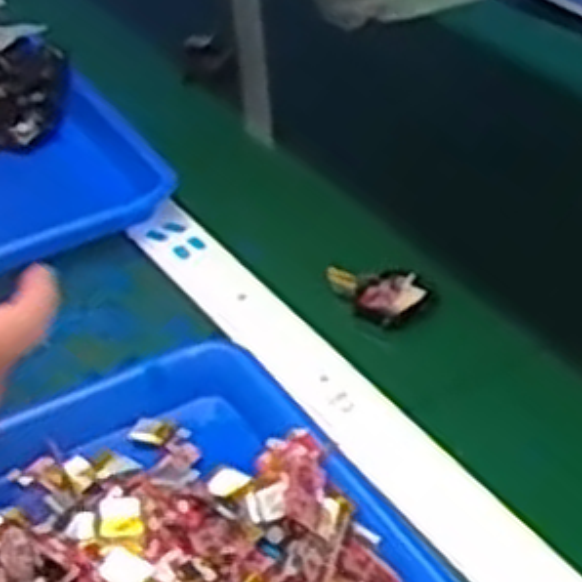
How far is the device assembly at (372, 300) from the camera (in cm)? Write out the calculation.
Edge pixels: (331, 289), (432, 295)
Physical span: about 6.0 cm
Apparent span = sqrt((432 - 331)^2 + (295 - 289)^2) = 101 px
Focal length: about 1420 px
Distance = focal length * physical span / apparent span = 1420 * 6.0 / 101 = 84.4 cm
